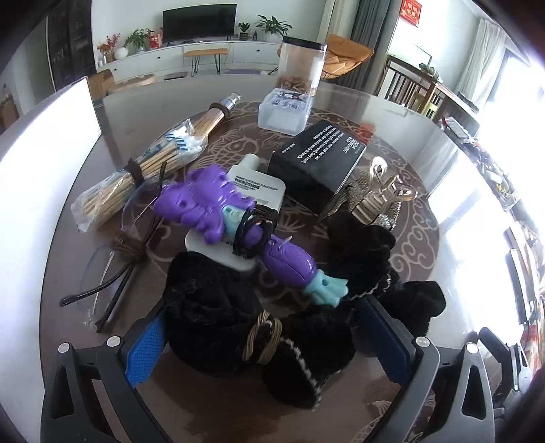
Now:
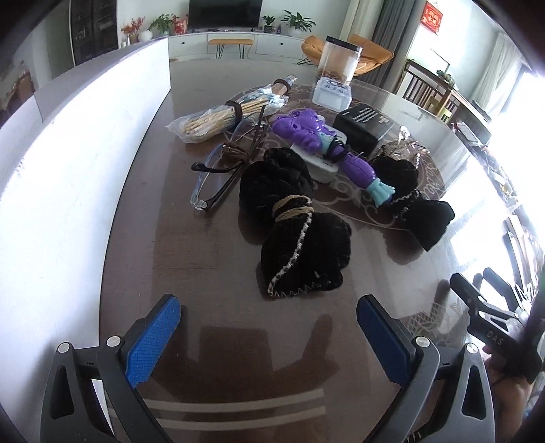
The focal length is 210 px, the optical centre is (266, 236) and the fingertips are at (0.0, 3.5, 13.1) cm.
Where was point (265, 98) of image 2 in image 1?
[173, 147]
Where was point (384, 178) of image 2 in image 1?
[337, 257]
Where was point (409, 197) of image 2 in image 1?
[374, 291]
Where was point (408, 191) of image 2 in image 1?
[374, 281]
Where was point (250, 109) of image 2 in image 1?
[153, 168]
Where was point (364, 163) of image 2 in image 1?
[297, 250]
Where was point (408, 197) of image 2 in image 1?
[371, 292]
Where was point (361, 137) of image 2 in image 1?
[310, 185]
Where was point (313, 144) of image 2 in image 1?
[210, 234]
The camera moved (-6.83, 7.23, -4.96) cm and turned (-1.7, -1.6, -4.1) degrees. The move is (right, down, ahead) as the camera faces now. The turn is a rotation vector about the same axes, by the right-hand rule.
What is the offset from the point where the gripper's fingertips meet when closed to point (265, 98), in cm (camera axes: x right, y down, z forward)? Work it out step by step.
Same point in image 1: (173, 147)
Lens distortion: too large to triangulate
Depth by eye ≈ 20.5 cm
Right of the camera ≈ -0.1 cm
Down from the camera ≈ -15.9 cm
From the fingertips = (right, down, depth) − fingertips = (-0.1, -15.9, 20.5) − (0.0, 3.5, 13.1) = (-0.1, -19.4, 7.4) cm
Would closing now pinch that exact spot? no
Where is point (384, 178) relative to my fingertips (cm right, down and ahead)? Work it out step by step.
Same point in image 1: (337, 257)
Lens distortion: too large to triangulate
Depth by eye ≈ 16.8 cm
Right of the camera ≈ 10.9 cm
Down from the camera ≈ -5.4 cm
From the fingertips = (right, down, depth) − fingertips = (10.9, -5.4, 16.8) − (0.0, 3.5, 13.1) = (10.9, -8.9, 3.7) cm
Would closing now pinch that exact spot? no
